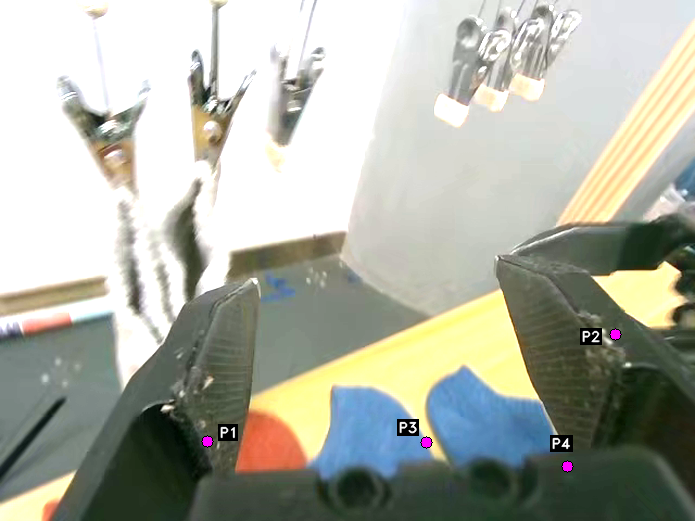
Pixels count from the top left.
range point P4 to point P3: 0.276m.
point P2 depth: 0.066m.
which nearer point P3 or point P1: Point P1.
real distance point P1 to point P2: 0.065m.
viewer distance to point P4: 0.051m.
